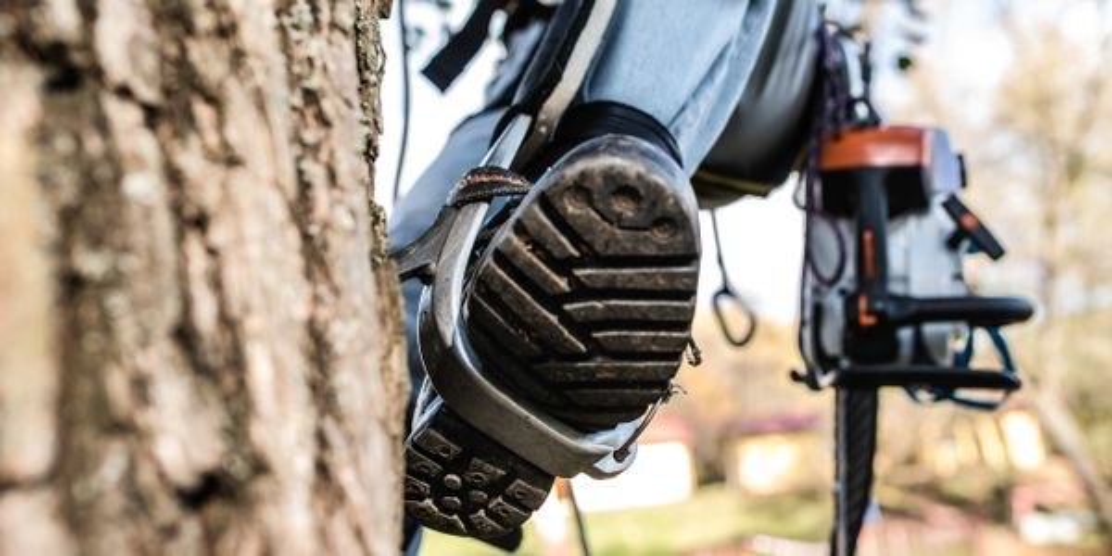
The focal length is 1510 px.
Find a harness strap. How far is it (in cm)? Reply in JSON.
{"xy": [488, 186], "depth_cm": 106.8}
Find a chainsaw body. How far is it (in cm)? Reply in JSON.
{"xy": [897, 267], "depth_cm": 158.8}
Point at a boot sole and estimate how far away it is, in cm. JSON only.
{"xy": [566, 327], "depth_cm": 102.0}
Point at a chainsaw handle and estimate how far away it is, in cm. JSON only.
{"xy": [959, 310], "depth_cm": 153.1}
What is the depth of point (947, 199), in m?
1.640
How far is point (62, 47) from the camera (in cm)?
77.9
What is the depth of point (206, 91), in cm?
80.3
